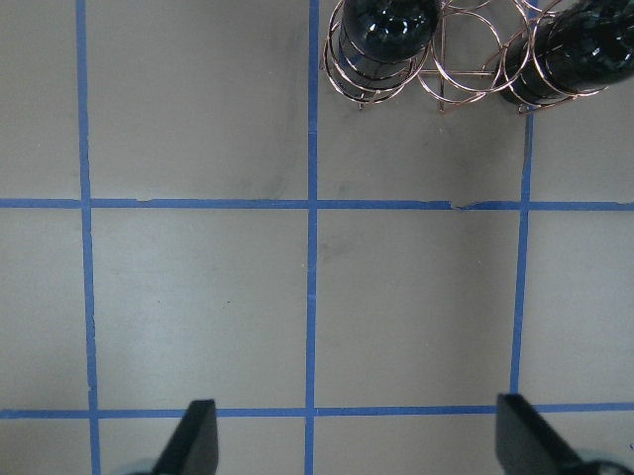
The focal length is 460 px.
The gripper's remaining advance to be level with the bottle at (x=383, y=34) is 7.3 inches.
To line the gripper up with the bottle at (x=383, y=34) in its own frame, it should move 1.3 inches to the right and 7.4 inches up.
